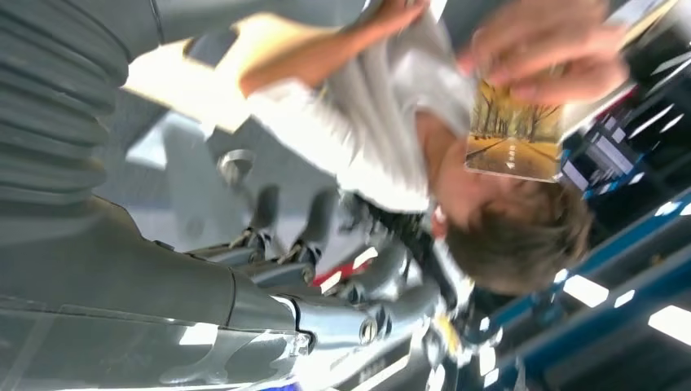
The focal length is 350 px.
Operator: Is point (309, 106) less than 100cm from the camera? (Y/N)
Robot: Y
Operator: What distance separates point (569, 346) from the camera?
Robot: 320.9cm
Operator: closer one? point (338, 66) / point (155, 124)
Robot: Point (338, 66)
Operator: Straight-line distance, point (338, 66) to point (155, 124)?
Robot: 119.2cm
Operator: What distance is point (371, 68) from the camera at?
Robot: 61.2cm
